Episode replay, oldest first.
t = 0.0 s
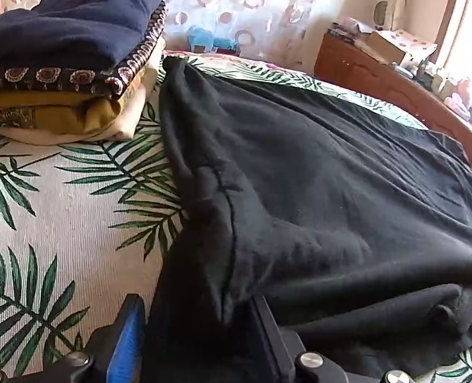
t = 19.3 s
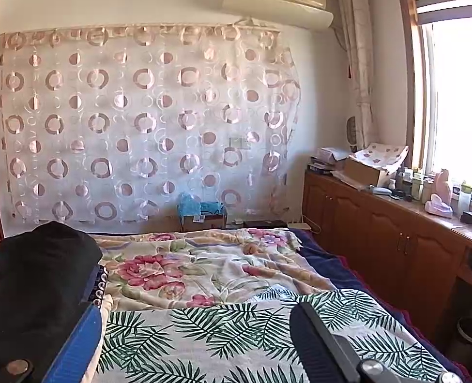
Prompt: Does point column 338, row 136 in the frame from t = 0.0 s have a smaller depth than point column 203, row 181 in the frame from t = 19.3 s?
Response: Yes.

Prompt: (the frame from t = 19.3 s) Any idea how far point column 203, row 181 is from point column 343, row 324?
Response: 179.4 centimeters.

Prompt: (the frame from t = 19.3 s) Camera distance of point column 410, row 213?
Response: 141.7 centimeters.

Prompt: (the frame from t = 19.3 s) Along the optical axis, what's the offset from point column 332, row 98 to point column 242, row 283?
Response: -131.0 centimeters.

